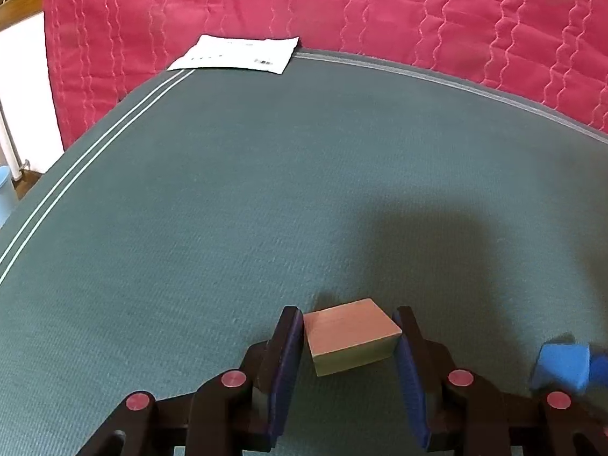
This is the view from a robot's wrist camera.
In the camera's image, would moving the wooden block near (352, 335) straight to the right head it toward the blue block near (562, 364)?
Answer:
yes
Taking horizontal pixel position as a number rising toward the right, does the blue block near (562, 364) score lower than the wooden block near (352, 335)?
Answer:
no
